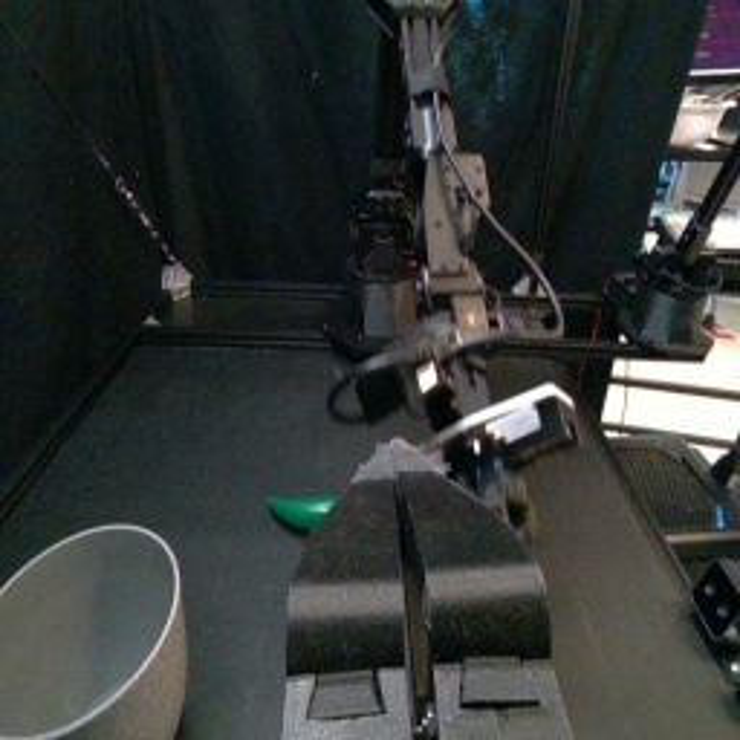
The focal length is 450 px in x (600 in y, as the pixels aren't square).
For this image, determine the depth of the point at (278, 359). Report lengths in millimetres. 744
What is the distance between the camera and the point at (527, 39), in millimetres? 839
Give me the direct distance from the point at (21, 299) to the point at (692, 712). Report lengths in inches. 30.6
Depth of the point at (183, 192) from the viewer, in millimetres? 936
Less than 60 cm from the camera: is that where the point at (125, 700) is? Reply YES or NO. YES
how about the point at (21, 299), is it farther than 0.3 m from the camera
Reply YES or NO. YES
